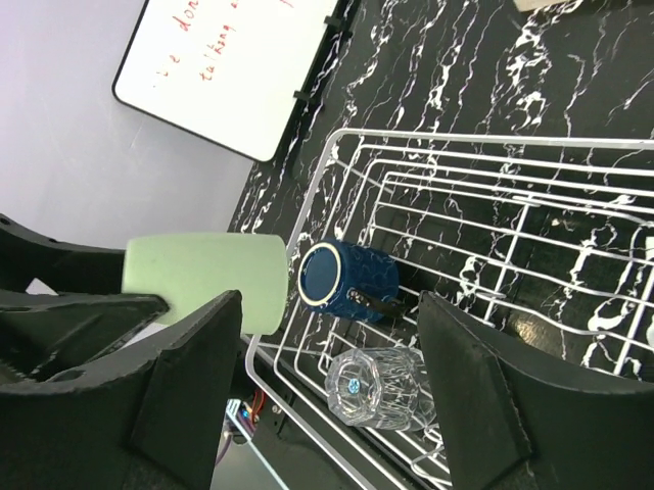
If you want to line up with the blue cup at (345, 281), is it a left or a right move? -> It's right for the blue cup at (345, 281).
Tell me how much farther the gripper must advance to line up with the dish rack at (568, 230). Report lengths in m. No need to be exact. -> I'd say 0.17 metres.
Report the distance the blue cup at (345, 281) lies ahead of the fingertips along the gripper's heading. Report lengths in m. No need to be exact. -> Around 0.16 metres forward.
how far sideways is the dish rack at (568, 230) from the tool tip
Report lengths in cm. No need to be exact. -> For the dish rack at (568, 230): 22 centimetres right.
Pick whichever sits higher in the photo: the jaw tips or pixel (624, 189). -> Pixel (624, 189) is higher in the photo.
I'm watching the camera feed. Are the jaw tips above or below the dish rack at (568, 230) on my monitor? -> In the picture, the jaw tips are below the dish rack at (568, 230).
